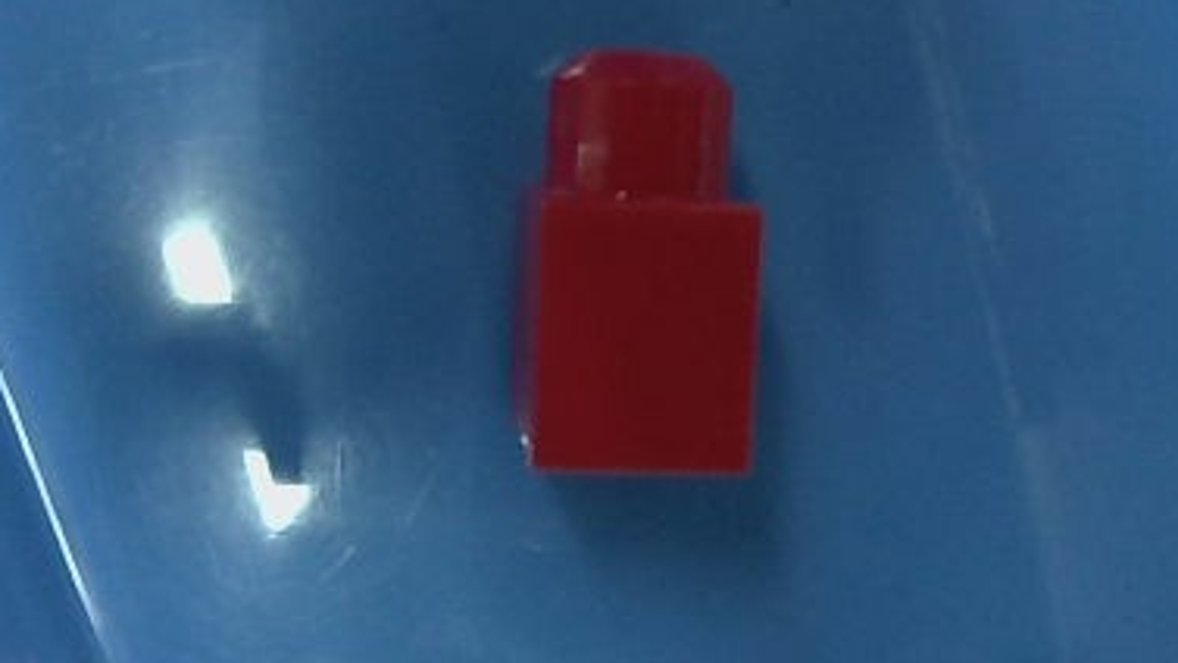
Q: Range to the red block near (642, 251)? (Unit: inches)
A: 7.7
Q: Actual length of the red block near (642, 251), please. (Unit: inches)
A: 2.3
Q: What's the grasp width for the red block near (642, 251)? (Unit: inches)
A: 1.2
